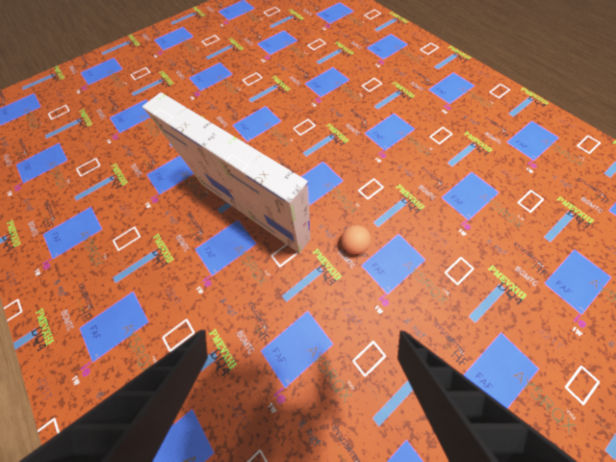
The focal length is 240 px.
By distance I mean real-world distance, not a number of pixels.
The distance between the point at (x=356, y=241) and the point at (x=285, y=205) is 11.4 cm.
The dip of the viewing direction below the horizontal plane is 67°.
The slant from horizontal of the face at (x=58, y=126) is 0°.
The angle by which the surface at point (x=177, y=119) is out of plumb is 90°.
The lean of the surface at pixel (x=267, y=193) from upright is 1°.
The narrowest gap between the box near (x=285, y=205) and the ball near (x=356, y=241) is 3.9 cm.
